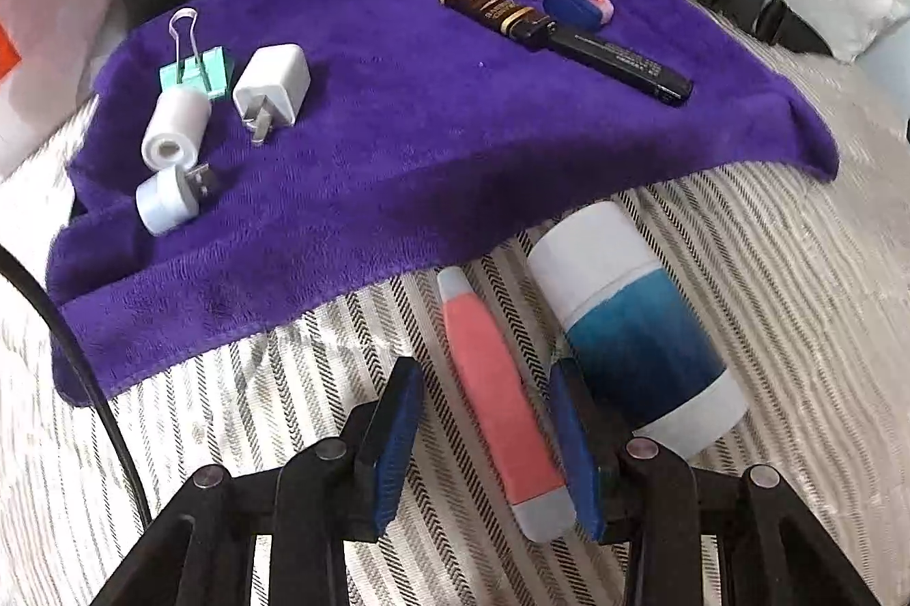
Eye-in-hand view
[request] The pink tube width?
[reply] Around 16 mm.
